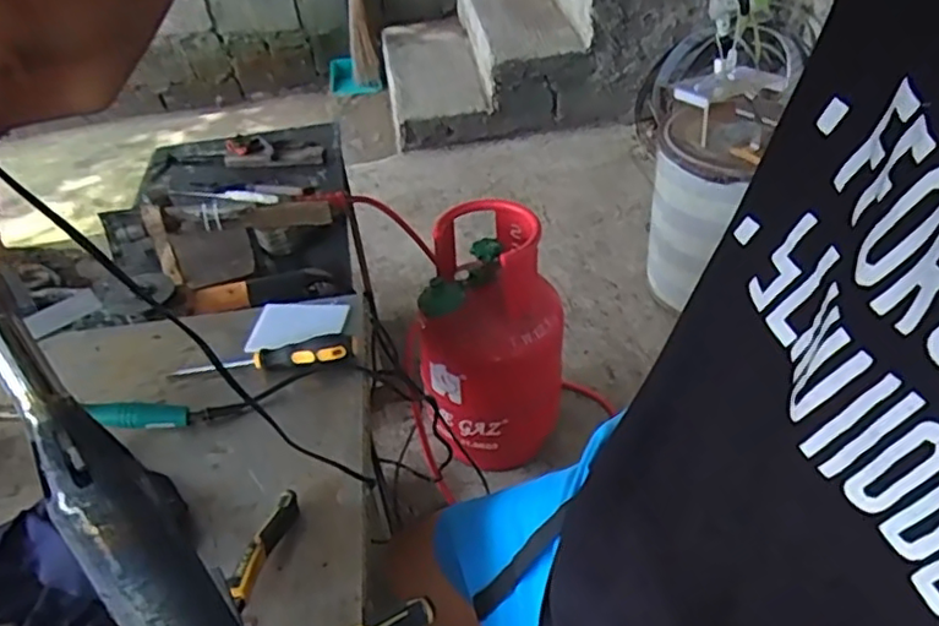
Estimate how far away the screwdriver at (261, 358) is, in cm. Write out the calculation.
Opposite edges: (170, 375), (352, 344)
True size across the line of sight ≈ 19.6 cm
Size in the image = √((352 − 170)² + (375 − 344)²) = 185 px
Focal length ≈ 710 px
Depth = focal length × true size / size in the image = 710 × 19.6 / 185 = 75.2 cm
